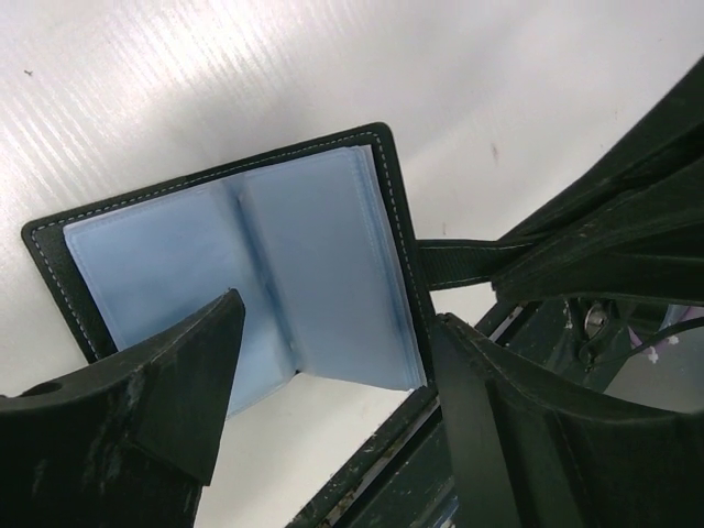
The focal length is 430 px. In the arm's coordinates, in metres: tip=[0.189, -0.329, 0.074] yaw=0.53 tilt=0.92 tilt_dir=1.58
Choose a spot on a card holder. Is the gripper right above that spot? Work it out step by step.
Card holder: at (297, 226)
Spot straight below the gripper: (289, 305)
Offset right in the picture ~ -0.002 m
Offset up in the picture ~ 0.034 m
Picture right, in the arm's axes = (cos(yaw), sin(yaw)) = (cos(0.53), sin(0.53)) = (0.863, 0.506)
Picture up, in the arm's axes = (-sin(yaw), cos(yaw)) = (-0.506, 0.863)
Move = offset right * picture right + offset up * picture up = -0.002 * (0.863, 0.506) + 0.034 * (-0.506, 0.863) = (-0.019, 0.028) m
New position = tip + move = (0.189, -0.329) + (-0.019, 0.028) = (0.170, -0.301) m
Distance to move = sqrt((-0.019)**2 + 0.028**2) = 0.034 m
Lined up (within 0.02 m)? 0.034 >= 0.02, so no
